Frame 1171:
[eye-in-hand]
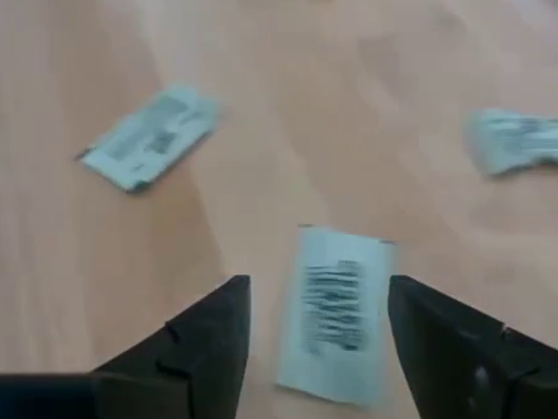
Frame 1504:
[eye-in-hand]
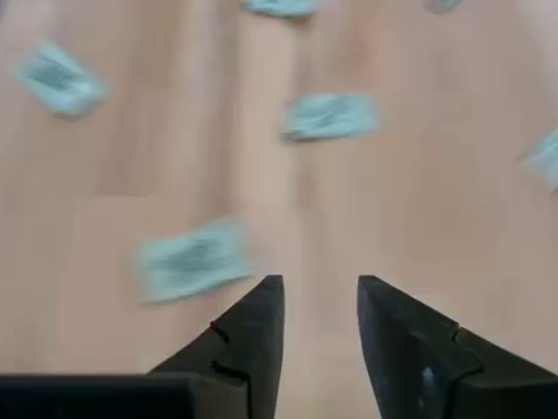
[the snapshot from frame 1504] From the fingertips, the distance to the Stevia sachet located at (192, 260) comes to 5.2 inches.
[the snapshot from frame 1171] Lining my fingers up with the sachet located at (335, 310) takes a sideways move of 0.4 inches to the right.
